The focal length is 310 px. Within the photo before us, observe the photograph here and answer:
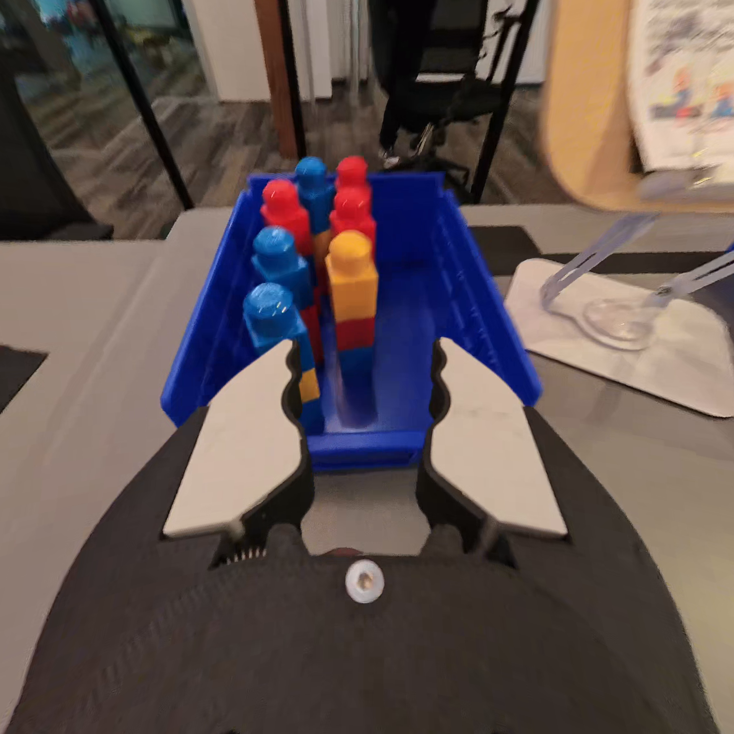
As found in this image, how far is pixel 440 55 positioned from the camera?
167.0 cm

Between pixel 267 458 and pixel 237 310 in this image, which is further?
pixel 237 310

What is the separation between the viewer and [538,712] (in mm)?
38

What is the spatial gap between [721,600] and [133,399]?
469 millimetres

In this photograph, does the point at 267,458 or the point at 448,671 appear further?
the point at 267,458

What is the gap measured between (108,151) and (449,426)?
3.400 meters

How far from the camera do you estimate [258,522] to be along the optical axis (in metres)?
0.064

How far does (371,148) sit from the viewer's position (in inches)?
97.38

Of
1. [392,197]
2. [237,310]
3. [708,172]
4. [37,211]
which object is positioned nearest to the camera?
[708,172]

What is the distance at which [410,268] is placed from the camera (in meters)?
0.399

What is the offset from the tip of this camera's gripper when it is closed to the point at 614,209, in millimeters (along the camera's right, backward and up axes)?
(158, -53, 90)

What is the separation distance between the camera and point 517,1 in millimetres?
2829

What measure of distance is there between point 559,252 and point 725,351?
0.690 feet

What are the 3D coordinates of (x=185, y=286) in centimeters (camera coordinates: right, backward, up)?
(-22.2, -37.6, 9.8)

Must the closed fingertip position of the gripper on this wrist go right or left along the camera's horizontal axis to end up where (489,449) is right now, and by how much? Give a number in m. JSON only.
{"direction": "right", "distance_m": 0.030}

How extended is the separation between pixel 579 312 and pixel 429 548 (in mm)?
384

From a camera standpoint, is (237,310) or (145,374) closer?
(237,310)

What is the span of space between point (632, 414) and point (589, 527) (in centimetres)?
29.9

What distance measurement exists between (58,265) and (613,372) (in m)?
0.744

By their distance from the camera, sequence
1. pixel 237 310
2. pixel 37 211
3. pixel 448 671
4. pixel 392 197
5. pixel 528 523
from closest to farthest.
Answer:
pixel 448 671 < pixel 528 523 < pixel 237 310 < pixel 392 197 < pixel 37 211

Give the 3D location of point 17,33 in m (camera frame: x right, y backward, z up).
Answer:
(-3.263, -2.871, 3.110)

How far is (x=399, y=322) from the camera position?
34.3 cm

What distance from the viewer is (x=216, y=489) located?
67mm

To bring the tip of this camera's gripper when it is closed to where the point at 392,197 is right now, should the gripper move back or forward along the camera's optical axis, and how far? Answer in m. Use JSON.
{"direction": "forward", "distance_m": 0.209}

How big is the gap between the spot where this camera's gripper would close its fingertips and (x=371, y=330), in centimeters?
11.3

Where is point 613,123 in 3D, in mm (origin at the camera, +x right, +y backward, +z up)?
(148, -185, 146)

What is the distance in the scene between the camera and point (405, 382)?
296 mm
